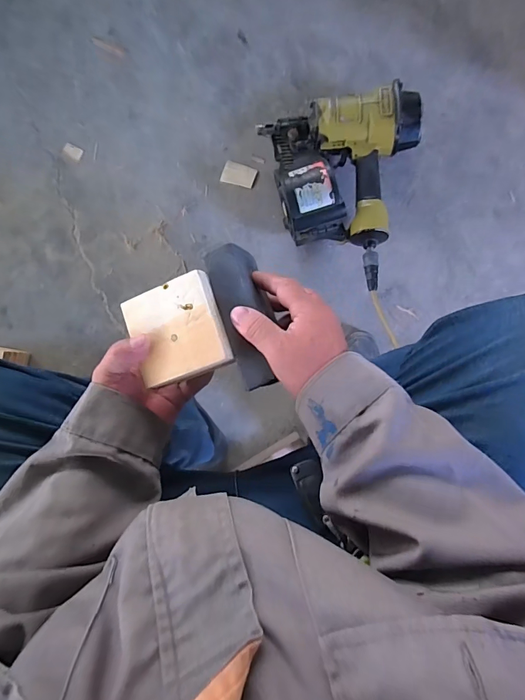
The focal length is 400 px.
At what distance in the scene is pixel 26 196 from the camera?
0.930 m

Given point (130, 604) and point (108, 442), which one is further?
point (108, 442)

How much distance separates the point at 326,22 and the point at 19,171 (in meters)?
0.772

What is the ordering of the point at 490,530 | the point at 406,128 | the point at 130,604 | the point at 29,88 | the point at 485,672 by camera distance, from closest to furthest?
the point at 485,672
the point at 130,604
the point at 490,530
the point at 406,128
the point at 29,88

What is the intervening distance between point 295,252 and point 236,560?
2.234ft

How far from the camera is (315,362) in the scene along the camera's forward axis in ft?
1.112

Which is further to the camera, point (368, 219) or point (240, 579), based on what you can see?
point (368, 219)

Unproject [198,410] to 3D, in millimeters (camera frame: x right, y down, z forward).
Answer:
(-120, 113, 741)

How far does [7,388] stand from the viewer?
1.392ft

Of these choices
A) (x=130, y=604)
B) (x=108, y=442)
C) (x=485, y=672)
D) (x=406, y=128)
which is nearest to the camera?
(x=485, y=672)

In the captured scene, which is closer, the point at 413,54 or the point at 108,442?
the point at 108,442

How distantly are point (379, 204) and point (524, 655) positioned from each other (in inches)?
27.73

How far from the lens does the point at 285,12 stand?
89.2 cm

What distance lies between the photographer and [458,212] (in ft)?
2.664

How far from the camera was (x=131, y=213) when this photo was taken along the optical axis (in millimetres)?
876

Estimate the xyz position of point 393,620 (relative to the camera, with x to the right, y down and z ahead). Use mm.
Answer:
(62, 127, 187)

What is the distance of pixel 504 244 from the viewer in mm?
794

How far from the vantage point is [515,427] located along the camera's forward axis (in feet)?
1.090

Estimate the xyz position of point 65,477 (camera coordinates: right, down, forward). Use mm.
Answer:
(-180, 116, 365)

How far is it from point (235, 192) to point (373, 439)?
701mm

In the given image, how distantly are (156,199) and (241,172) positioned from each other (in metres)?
0.195

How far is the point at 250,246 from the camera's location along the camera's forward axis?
0.844 metres

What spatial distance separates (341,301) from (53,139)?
770 millimetres
